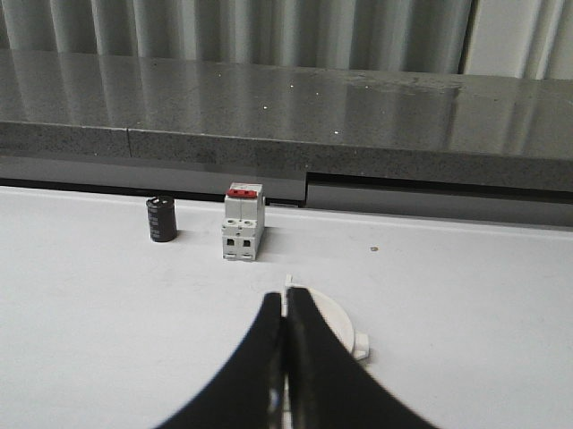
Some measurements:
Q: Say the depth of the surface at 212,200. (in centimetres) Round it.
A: 62 centimeters
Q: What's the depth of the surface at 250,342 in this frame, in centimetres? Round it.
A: 9 centimeters
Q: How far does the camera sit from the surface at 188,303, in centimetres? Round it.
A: 42 centimeters
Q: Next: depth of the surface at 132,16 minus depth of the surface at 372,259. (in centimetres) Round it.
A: 64 centimeters
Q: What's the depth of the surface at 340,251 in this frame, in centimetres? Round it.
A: 51 centimeters
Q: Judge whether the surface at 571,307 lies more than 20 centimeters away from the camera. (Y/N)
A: Y
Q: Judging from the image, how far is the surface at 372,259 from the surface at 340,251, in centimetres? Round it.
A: 4 centimeters
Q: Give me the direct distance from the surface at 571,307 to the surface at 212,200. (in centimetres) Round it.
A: 44 centimeters
